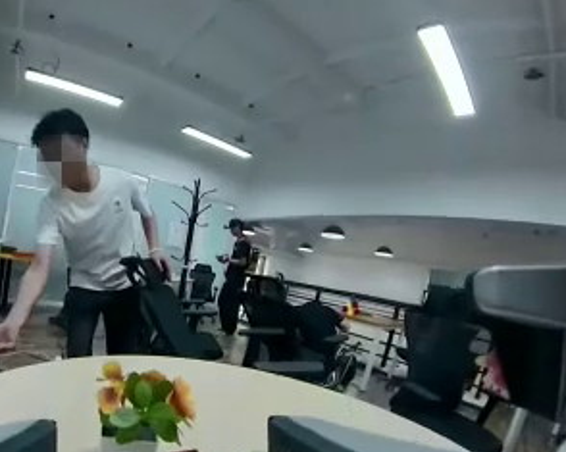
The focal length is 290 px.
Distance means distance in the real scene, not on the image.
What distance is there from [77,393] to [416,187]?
15.329 ft

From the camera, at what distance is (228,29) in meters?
3.232

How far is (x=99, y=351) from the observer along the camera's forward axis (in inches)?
88.08

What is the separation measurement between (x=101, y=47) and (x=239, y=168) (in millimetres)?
3582

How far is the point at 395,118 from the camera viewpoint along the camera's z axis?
4.715m

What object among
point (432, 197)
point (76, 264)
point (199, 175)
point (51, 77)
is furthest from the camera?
point (199, 175)

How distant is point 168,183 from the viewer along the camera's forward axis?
16.162 feet

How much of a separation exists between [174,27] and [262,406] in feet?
12.912

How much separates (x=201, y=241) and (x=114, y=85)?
3145 millimetres

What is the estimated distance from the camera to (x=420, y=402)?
1380mm

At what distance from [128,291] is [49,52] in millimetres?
3897

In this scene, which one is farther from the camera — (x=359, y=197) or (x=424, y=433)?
(x=359, y=197)

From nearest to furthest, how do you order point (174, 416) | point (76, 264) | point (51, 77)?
point (174, 416) < point (76, 264) < point (51, 77)

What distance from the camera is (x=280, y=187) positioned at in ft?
19.069

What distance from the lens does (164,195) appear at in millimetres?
4877

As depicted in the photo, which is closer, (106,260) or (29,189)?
(106,260)

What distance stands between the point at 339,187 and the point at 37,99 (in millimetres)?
4893

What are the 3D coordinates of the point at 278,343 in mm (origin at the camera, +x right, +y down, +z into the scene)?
(-1, 727, 1778)

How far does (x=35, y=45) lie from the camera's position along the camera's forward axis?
2.672 meters

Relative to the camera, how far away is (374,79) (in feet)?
13.057

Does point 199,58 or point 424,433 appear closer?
point 424,433

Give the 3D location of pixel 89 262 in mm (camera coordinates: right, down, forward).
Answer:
(-825, 138, 1067)

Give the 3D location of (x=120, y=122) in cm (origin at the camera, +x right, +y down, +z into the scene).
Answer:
(-249.7, -182.3, 423.8)
